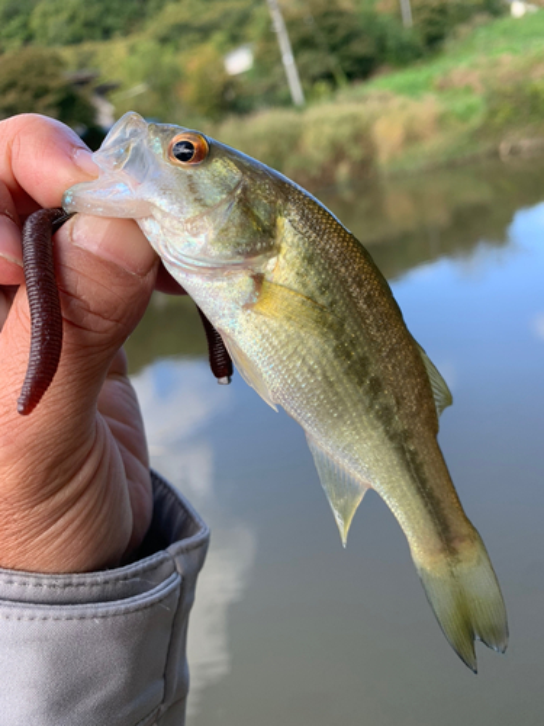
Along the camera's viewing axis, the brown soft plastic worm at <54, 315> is 7.6 in out.
